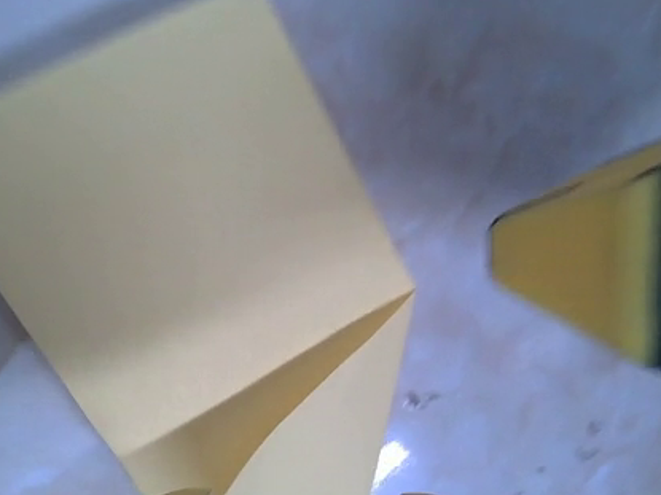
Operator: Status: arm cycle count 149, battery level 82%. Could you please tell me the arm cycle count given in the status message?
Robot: 149 cycles
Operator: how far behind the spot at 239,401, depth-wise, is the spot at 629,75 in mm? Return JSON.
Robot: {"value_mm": 86}
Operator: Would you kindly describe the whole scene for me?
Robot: A pale yellow, creased item that looks like folded paper or card takes up much of the left side, with a flap at the bottom. A deeper yellow object with a dark edge comes in from the right. Both are seen against a mottled, bluish-grey surface with a bright reflection near the bottom.
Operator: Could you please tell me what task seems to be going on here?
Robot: Possibly handling or folding a creased sheet
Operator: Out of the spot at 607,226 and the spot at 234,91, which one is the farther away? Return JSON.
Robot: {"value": "spot at 234,91"}
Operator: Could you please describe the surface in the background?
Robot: It is a smooth, mottled surface in bluish-grey tones with a few dark marks.
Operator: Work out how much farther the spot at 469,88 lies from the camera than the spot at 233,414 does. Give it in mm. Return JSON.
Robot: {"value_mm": 50}
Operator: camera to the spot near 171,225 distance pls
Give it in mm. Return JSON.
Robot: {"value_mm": 164}
